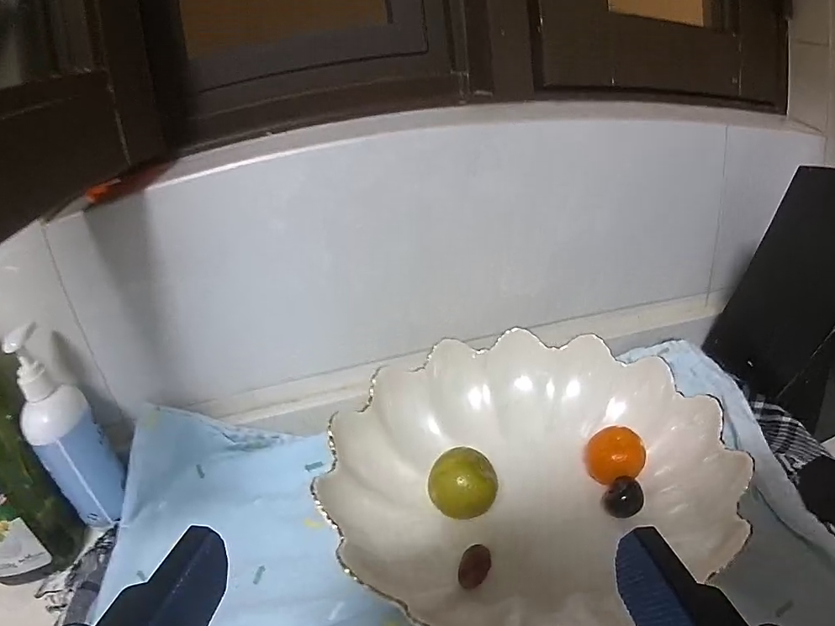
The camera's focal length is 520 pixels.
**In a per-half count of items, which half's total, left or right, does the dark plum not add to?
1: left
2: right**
1

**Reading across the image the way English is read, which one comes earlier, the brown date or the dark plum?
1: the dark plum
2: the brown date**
2

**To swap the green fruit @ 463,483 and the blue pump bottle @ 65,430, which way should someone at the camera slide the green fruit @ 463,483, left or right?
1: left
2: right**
1

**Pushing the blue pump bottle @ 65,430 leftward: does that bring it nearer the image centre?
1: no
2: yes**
1

